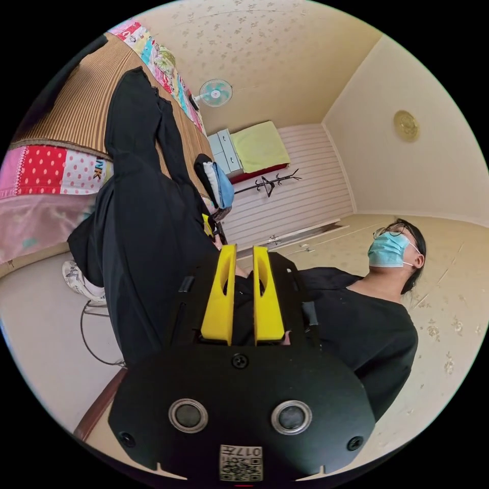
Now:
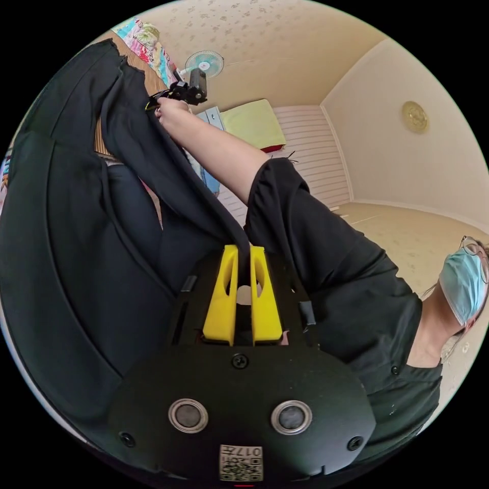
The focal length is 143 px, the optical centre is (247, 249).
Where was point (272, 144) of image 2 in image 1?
[278, 163]
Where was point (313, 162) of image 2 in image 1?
[316, 178]
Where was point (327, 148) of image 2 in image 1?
[329, 164]
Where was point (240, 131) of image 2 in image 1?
[249, 152]
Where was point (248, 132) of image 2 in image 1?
[256, 152]
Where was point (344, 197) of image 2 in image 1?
[347, 210]
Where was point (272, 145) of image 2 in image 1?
[277, 164]
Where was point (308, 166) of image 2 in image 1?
[311, 182]
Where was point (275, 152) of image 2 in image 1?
[280, 170]
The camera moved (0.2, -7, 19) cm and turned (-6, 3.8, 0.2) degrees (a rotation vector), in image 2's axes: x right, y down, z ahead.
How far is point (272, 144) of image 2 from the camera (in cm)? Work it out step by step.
In image 1: (278, 163)
Lens distortion: too large to triangulate
Estimated depth ≈ 191.8 cm
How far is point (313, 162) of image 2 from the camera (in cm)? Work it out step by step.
In image 1: (316, 178)
Lens distortion: too large to triangulate
Estimated depth ≈ 224.6 cm
